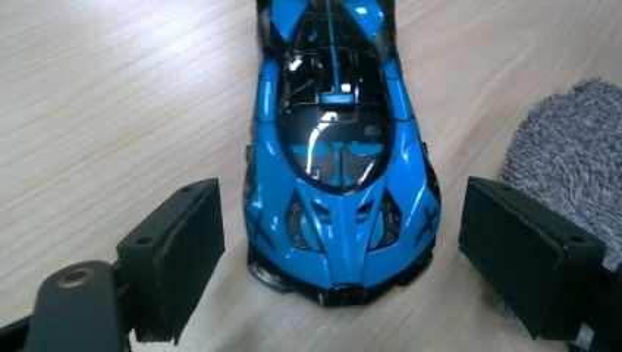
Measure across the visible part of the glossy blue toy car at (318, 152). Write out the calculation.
Physical size ≈ 6.4 cm
Opposite edges: (247, 152), (426, 152)
Apparent size = 426 - 247 = 179 px
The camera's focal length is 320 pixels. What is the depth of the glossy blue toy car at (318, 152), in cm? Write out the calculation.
Distance from the camera = focal length · physical size / apparent size = 320 · 6.4 / 179 = 11.4 cm
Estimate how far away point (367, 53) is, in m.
0.13
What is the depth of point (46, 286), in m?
0.06
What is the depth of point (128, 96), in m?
0.16
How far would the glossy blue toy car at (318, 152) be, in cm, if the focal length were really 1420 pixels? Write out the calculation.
Distance from the camera = focal length · physical size / apparent size = 1420 · 6.4 / 179 = 50.8 cm
